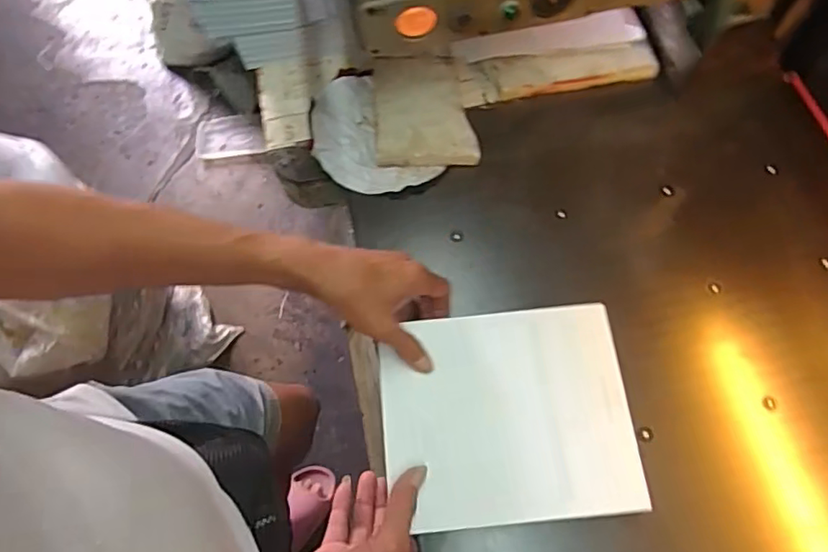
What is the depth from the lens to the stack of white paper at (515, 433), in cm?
47.7
